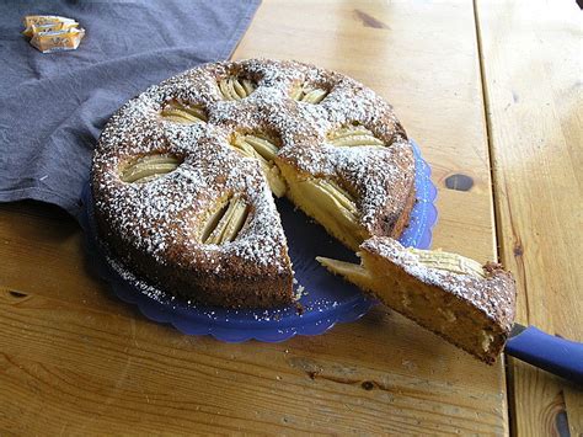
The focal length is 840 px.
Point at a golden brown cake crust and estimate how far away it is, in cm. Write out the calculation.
Location: (225, 172)
Endpoints: (97, 219), (402, 128)
Apparent size = √((402 − 97)² + (219 − 128)²) = 318 px
Actual size ≈ 25.4 cm
Depth = focal length × actual size ÷ apparent size = 840 × 25.4 ÷ 318 = 67.1 cm
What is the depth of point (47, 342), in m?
0.61
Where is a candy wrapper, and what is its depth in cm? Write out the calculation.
Location: (53, 32)
Endpoints: (25, 28), (81, 38)
Apparent size = √((81 − 25)² + (38 − 28)²) = 57 px
Actual size ≈ 6.2 cm
Depth = focal length × actual size ÷ apparent size = 840 × 6.2 ÷ 57 = 91.4 cm
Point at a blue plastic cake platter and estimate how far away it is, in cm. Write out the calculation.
Location: (308, 280)
Endpoints: (118, 297), (428, 245)
Apparent size = √((428 − 118)² + (297 − 245)²) = 314 px
Actual size ≈ 23.4 cm
Depth = focal length × actual size ÷ apparent size = 840 × 23.4 ÷ 314 = 62.6 cm
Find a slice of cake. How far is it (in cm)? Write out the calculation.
Location: (438, 292)
Endpoints: (320, 257), (512, 321)
Apparent size = √((512 − 320)² + (321 − 257)²) = 202 px
Actual size ≈ 14.5 cm
Depth = focal length × actual size ÷ apparent size = 840 × 14.5 ÷ 202 = 60.3 cm
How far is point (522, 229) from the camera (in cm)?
70.4
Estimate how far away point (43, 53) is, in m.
0.90
